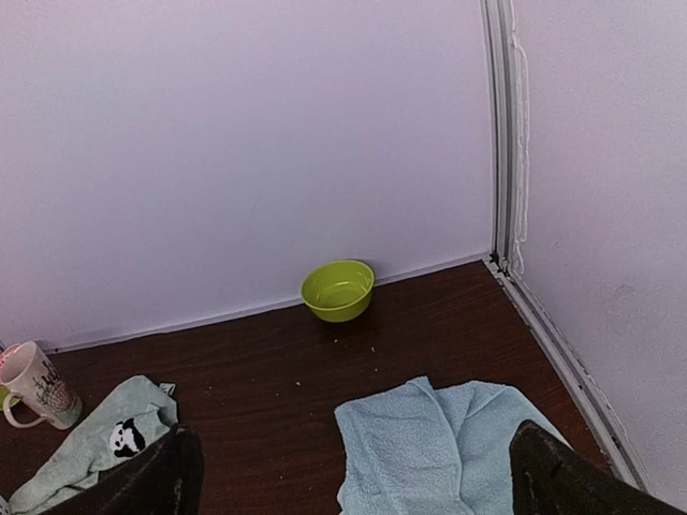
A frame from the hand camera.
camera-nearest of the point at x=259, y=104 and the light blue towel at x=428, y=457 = The light blue towel at x=428, y=457
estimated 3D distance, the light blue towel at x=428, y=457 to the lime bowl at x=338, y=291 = 31.6cm
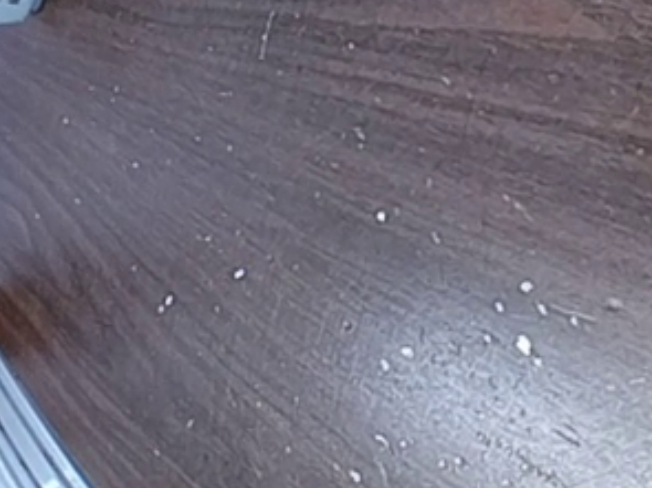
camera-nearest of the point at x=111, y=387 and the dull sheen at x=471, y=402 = The dull sheen at x=471, y=402
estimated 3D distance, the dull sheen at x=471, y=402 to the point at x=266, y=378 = 8.9cm
